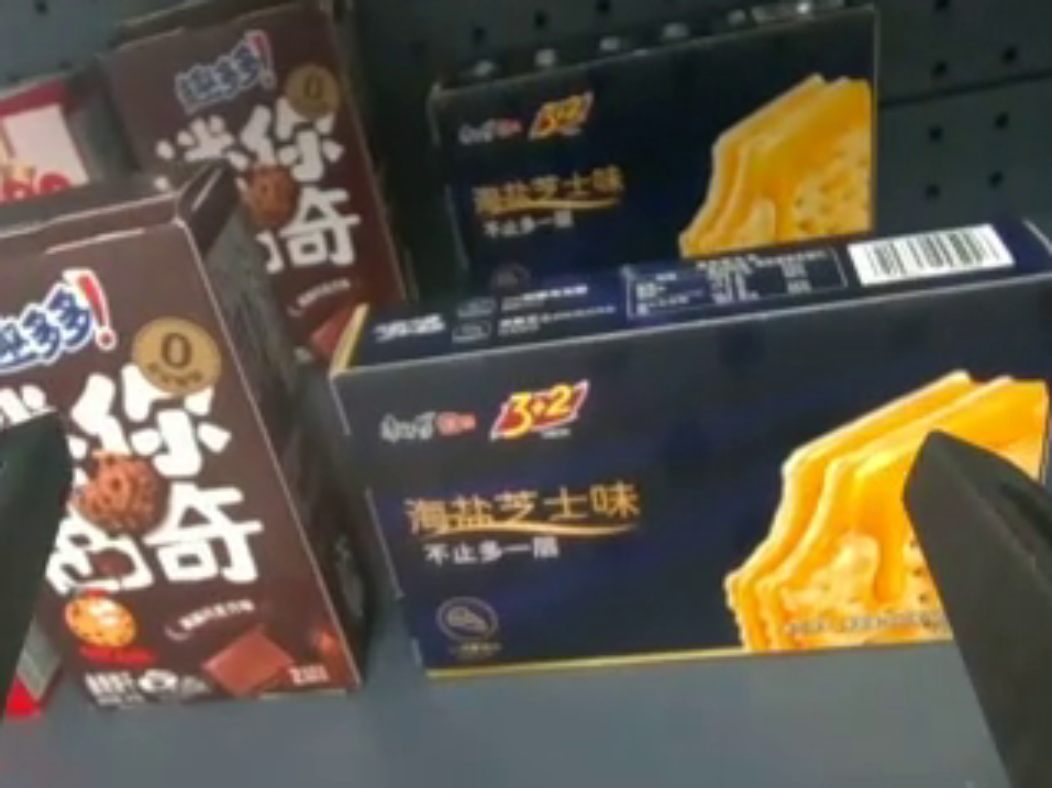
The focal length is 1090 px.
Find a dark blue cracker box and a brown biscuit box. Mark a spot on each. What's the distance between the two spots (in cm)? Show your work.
Dark blue cracker box: pixel (641, 430), depth ~ 25.3 cm
Brown biscuit box: pixel (77, 301), depth ~ 24.3 cm
Gap in the image plane ~ 13.1 cm
Depth gap = 25.3 - 24.3 = 1.0 cm
Distance = sqrt(gap in the image plane**2 + depth gap**2) = sqrt(13.1**2 + 1.0**2) = 13.1 cm
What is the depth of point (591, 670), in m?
0.300
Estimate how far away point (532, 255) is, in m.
0.436
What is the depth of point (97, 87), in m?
0.423
